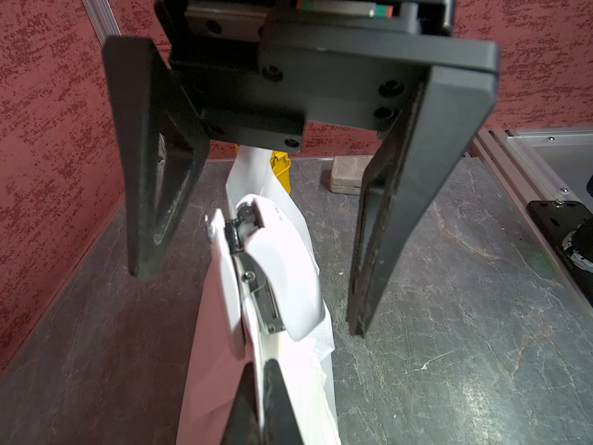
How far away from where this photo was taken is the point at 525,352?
1.112ft

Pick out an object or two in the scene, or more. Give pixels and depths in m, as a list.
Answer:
- small white stapler (278, 274): 0.094 m

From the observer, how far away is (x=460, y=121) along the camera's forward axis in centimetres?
8.2

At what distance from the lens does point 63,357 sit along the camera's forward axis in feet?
1.068

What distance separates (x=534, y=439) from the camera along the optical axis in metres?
0.286

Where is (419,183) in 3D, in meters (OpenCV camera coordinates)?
(0.036, -0.011, 0.087)

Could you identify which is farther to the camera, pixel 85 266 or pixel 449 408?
pixel 85 266

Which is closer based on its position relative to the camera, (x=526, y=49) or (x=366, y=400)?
(x=366, y=400)

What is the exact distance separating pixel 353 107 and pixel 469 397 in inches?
13.02

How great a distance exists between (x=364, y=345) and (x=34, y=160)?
0.528 metres

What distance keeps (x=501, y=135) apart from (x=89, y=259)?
83.4 centimetres

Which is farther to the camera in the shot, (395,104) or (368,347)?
(368,347)

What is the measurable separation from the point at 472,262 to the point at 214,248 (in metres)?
0.430

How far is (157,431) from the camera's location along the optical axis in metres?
0.278

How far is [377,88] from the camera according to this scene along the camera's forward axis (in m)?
0.093

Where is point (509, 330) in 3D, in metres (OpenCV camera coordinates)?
(0.245, 0.119, 0.354)

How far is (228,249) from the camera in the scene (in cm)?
9.0

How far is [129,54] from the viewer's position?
85mm
